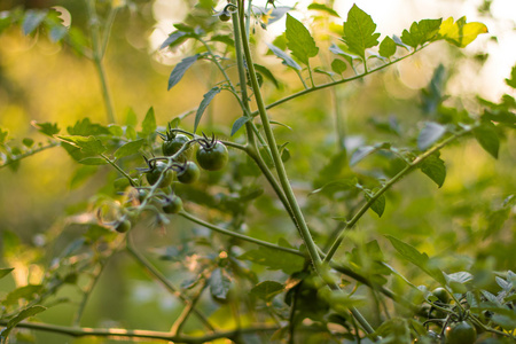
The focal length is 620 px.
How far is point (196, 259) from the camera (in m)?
0.658
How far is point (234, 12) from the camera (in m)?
0.486
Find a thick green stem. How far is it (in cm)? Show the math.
Location: (239, 235)
Edges: (179, 215), (304, 256)
Apparent size = √((304 − 179)² + (256 − 215)²) = 132 px
Real size ≈ 11.3 cm
Distance from the camera = focal length × real size ÷ apparent size = 620 × 11.3 ÷ 132 = 53.1 cm
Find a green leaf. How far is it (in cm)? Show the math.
Location: (274, 259)
Edges: (243, 253), (302, 265)
Apparent size = √((302 − 243)² + (265 − 253)²) = 60 px
Real size ≈ 5.2 cm
Distance from the camera = focal length × real size ÷ apparent size = 620 × 5.2 ÷ 60 = 53.7 cm
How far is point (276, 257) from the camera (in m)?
0.538
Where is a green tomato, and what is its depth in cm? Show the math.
Location: (212, 156)
Edges: (197, 161), (227, 153)
Apparent size = √((227 − 197)² + (161 − 153)²) = 31 px
Real size ≈ 2.4 cm
Distance from the camera = focal length × real size ÷ apparent size = 620 × 2.4 ÷ 31 = 48.0 cm
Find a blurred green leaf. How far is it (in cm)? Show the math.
Location: (416, 259)
Edges: (387, 235), (445, 282)
Apparent size = √((445 − 387)² + (282 − 235)²) = 75 px
Real size ≈ 5.6 cm
Distance from the camera = focal length × real size ÷ apparent size = 620 × 5.6 ÷ 75 = 46.3 cm
